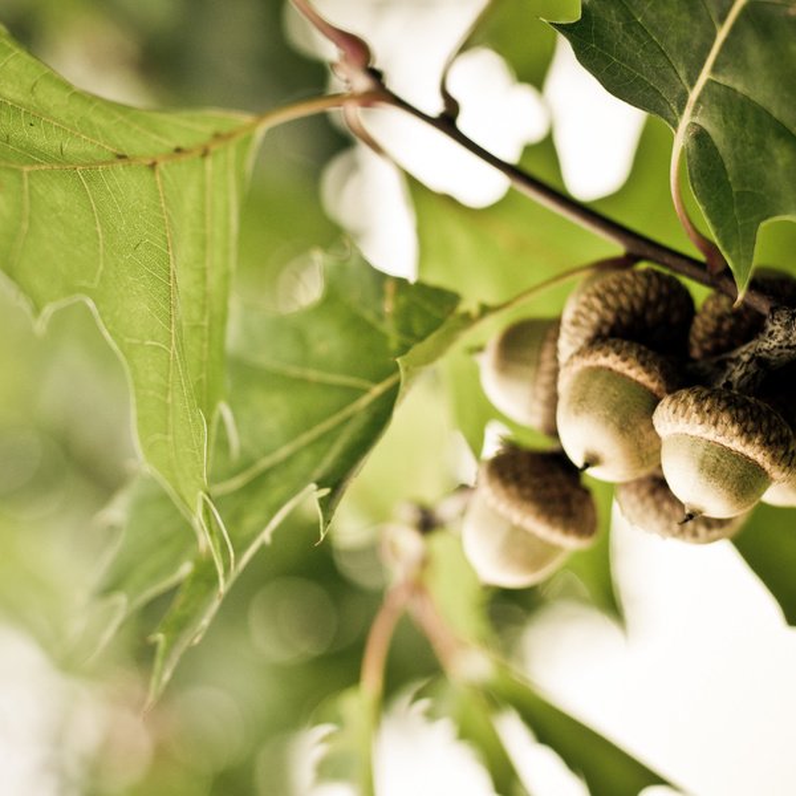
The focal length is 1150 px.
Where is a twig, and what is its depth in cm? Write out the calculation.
Position in the image: (583, 212)
Edges: (377, 90), (768, 309)
Size in pixels = sqrt((768 - 377)^2 + (309 - 90)^2) = 448 px
True size ≈ 5.4 cm
Depth = focal length * true size / size in pixels = 1150 * 5.4 / 448 = 13.9 cm
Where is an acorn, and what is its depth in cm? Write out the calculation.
Position in the image: (722, 450)
Edges: (656, 421), (790, 476)
Size in pixels = sqrt((790 - 656)^2 + (476 - 421)^2) = 145 px
True size ≈ 1.5 cm
Depth = focal length * true size / size in pixels = 1150 * 1.5 / 145 = 11.9 cm
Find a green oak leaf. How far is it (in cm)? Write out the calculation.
Position in the image: (288, 434)
Edges: (154, 694), (406, 283)
Size in pixels = sqrt((406 - 154)^2 + (694 - 283)^2) = 482 px
True size ≈ 6.6 cm
Depth = focal length * true size / size in pixels = 1150 * 6.6 / 482 = 15.7 cm
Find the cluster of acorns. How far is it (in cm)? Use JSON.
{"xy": [646, 423], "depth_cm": 12.8}
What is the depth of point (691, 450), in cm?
11.8
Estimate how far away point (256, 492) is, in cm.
15.4
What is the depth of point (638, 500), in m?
0.138
